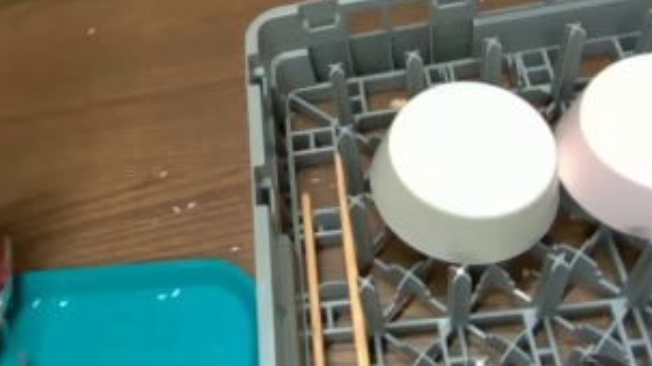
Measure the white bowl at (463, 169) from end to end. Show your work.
Real size ≈ 10.8 cm
Endpoints: (371, 173), (556, 173)
Size in the image = 556 - 371 = 185 px
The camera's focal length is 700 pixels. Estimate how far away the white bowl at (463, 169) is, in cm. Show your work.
Depth = focal length * real size / size in the image = 700 * 10.8 / 185 = 40.9 cm
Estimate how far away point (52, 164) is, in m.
0.624
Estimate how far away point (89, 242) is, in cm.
56.7
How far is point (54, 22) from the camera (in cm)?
73.4
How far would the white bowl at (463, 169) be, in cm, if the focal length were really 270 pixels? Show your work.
Depth = focal length * real size / size in the image = 270 * 10.8 / 185 = 15.8 cm
